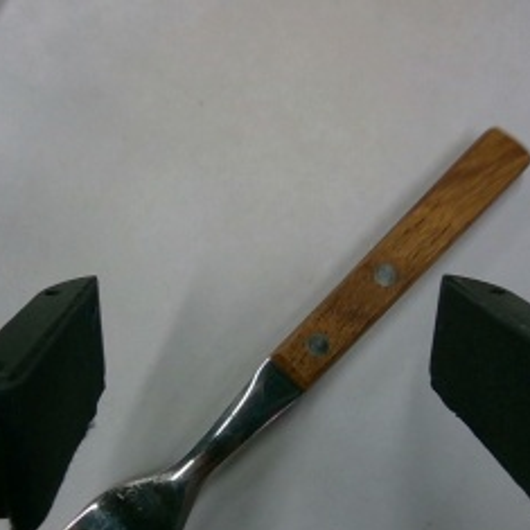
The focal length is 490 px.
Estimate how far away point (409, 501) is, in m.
0.13
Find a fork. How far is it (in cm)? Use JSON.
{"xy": [140, 510], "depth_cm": 12.3}
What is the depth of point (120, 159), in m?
0.15
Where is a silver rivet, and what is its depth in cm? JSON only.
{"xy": [384, 276], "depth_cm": 13.2}
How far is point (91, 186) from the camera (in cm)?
14.8
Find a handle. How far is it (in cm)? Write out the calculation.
Pixel: (490, 163)
Endpoints: (382, 239), (418, 274)
Size in the image = sqrt((418 - 382)^2 + (274 - 239)^2) = 50 px
Real size ≈ 1.3 cm
Distance = focal length * real size / size in the image = 490 * 1.3 / 50 = 12.7 cm
